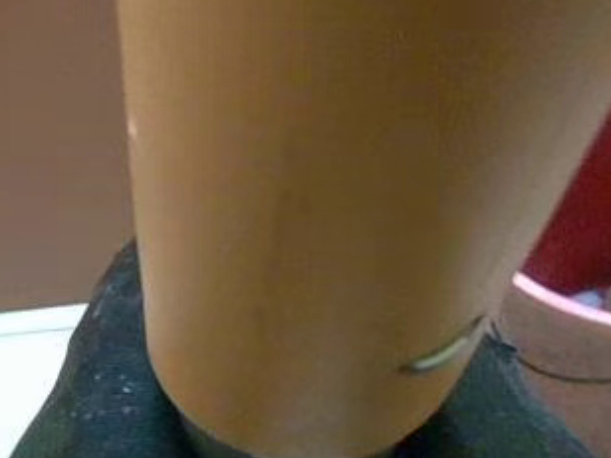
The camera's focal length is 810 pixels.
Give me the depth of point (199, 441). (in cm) Around 6.5 cm
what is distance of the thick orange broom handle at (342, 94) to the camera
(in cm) Around 5.2 cm
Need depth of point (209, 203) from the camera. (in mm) Around 61 mm
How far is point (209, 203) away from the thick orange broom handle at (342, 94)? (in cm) Around 1.5 cm
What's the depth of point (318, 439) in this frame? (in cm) Around 6.3 cm
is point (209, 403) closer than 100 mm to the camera Yes
